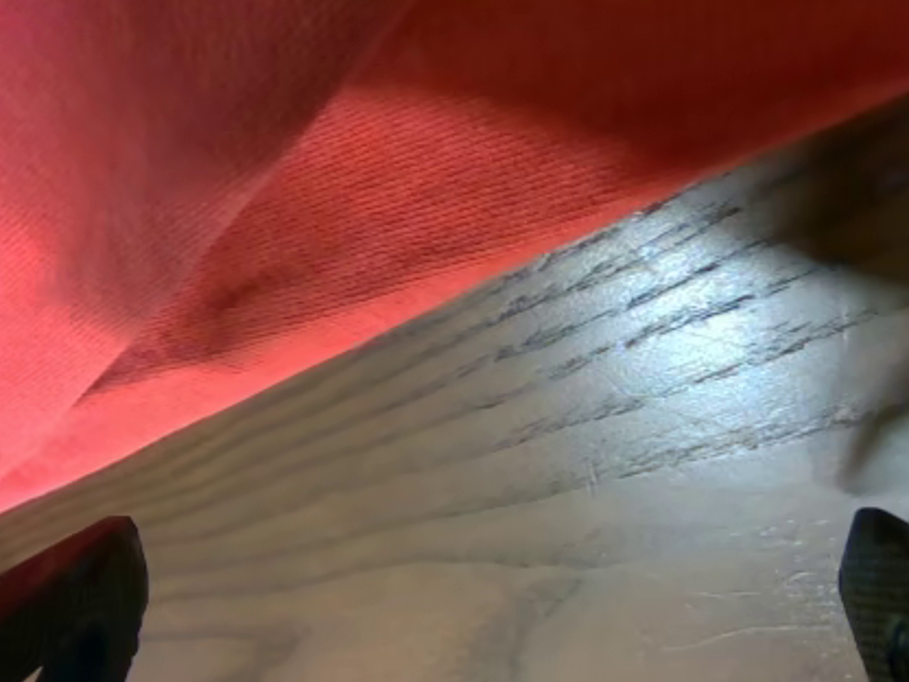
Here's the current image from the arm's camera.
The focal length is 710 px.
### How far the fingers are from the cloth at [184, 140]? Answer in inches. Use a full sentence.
The distance from the fingertips to the cloth at [184, 140] is 2.8 inches.

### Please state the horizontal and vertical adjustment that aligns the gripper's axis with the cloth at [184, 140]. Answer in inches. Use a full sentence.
Aligning the claw with the cloth at [184, 140] in gripper coordinates takes 1.6 inches left and 2.1 inches up.

